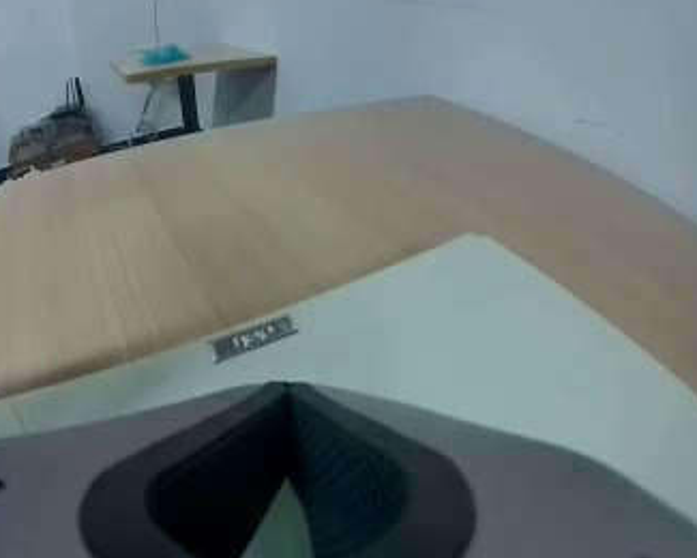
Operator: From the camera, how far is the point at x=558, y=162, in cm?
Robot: Approx. 53.3 cm
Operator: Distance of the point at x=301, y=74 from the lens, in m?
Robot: Approx. 1.052 m
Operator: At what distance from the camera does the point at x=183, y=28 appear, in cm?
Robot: Approx. 150.4 cm
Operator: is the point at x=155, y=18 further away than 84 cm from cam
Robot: Yes
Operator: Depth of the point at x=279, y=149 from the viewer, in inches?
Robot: Approx. 16.2 in
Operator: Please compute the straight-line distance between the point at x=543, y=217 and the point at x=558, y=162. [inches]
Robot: Approx. 9.5 in
